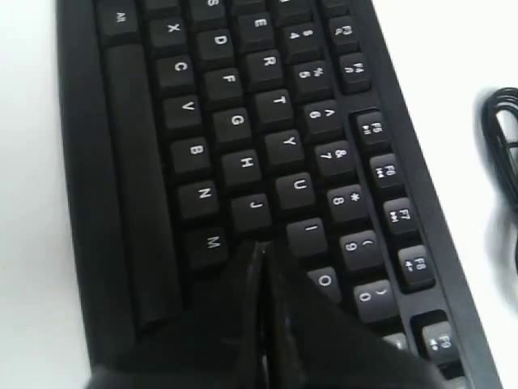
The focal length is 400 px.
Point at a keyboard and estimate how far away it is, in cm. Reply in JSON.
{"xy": [225, 121], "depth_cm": 16.6}
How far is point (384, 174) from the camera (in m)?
0.16
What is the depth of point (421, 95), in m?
0.20
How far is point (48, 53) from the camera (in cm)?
18.6
